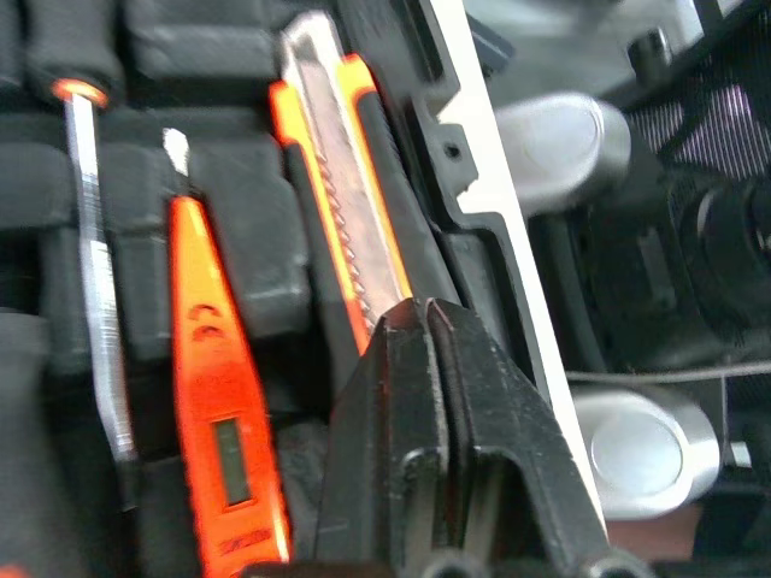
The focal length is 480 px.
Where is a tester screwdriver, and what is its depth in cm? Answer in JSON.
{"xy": [216, 399], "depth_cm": 10.1}
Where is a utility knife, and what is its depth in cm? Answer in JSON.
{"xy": [345, 206], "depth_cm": 12.7}
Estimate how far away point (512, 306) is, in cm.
12.7
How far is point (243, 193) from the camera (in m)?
0.115
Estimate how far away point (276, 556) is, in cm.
9.6
